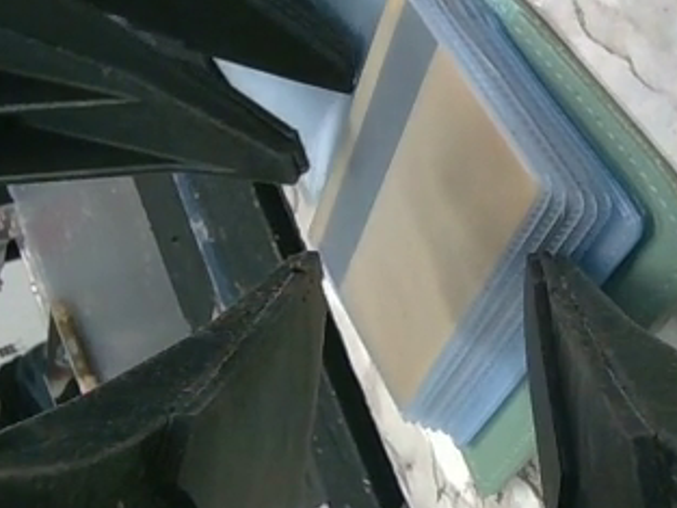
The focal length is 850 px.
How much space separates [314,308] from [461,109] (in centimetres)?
4.4

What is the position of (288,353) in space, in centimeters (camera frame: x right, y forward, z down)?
(-0.7, 12.3, 1.4)

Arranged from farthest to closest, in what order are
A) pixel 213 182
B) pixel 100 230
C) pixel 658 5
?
pixel 100 230 → pixel 213 182 → pixel 658 5

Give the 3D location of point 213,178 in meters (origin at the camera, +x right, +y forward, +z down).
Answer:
(-0.047, 0.330, -0.029)

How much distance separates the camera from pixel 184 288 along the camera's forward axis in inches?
15.45

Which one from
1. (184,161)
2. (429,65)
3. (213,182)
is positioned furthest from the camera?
(213,182)

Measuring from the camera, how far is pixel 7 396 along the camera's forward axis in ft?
3.836

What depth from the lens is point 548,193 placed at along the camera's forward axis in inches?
5.32

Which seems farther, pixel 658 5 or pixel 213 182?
pixel 213 182

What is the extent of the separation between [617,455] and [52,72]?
0.143m

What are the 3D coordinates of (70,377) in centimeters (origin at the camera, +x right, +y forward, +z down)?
(-19.6, 67.6, 8.9)

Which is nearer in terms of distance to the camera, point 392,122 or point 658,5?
point 658,5

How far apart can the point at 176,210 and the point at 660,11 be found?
0.270 m

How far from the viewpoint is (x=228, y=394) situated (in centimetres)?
9.5

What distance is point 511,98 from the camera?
5.66 inches

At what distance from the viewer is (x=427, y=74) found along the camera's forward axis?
0.515ft

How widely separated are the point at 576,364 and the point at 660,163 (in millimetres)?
52

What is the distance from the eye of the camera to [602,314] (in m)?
0.109

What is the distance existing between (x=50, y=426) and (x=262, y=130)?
0.102 metres

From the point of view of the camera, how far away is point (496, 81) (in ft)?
0.476

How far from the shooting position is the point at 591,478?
0.089 m

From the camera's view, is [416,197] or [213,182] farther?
[213,182]

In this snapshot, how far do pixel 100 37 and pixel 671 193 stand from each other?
0.109 metres
